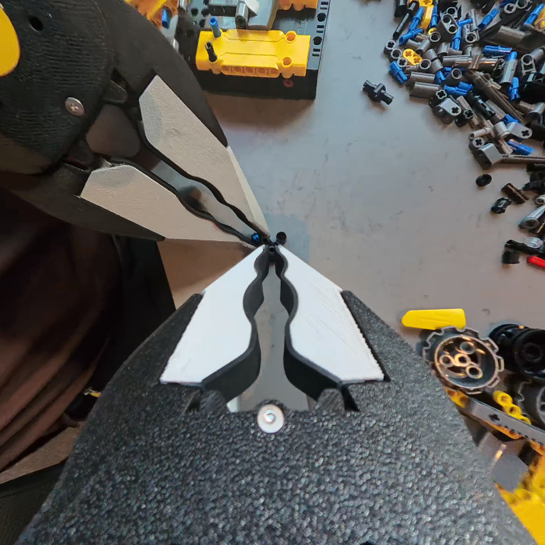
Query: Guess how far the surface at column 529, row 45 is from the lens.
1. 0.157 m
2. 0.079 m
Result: 1. 0.157 m
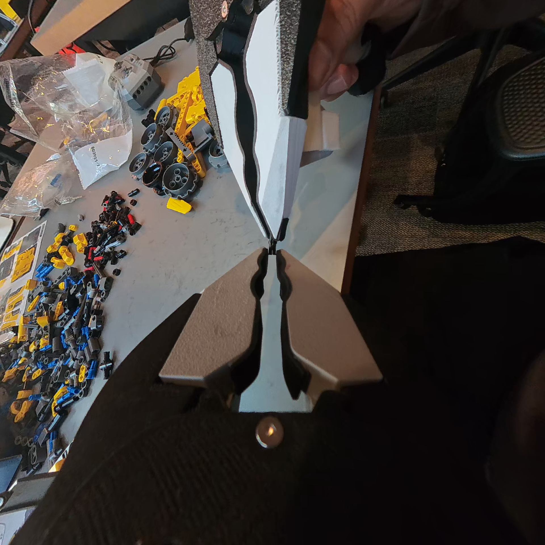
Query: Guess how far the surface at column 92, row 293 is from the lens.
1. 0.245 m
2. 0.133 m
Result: 1. 0.245 m
